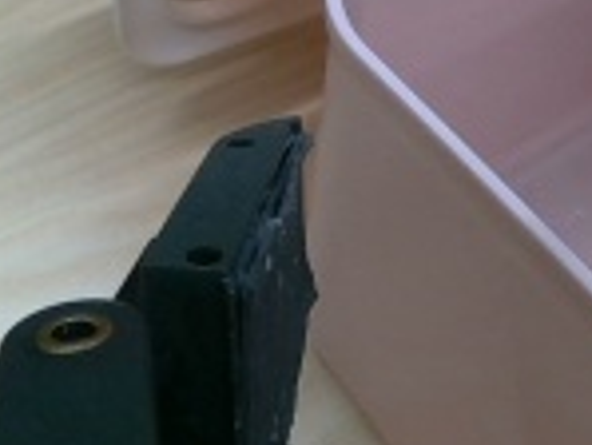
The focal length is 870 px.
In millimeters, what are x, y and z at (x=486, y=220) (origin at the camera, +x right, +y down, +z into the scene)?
(31, 0, 138)

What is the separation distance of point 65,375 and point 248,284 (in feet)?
0.05

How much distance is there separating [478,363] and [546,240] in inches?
1.76

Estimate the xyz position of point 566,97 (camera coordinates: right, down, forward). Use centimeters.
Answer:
(9.0, -4.1, 27.6)

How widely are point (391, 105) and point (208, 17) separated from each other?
6.19 inches

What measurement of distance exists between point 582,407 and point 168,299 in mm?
89

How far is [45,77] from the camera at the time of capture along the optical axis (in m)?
0.30

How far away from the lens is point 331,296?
0.709ft

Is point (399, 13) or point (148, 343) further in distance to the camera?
point (399, 13)

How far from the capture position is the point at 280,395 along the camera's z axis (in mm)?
91

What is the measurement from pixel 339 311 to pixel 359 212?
0.04m

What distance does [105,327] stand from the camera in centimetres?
7.5

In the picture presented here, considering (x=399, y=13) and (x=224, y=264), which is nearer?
(x=224, y=264)

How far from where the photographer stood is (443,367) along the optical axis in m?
0.18

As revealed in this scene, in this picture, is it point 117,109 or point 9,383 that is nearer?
point 9,383

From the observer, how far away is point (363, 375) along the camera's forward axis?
0.22 metres

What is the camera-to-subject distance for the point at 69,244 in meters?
0.27

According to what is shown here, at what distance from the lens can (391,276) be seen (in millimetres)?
180

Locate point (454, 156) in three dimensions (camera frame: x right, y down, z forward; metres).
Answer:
(0.026, -0.011, 0.137)

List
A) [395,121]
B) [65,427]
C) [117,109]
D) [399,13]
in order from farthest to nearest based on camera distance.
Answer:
[117,109] → [399,13] → [395,121] → [65,427]

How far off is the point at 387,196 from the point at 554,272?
4.4 centimetres

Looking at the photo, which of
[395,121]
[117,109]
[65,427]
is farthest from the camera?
[117,109]

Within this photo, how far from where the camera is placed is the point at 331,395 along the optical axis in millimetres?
246
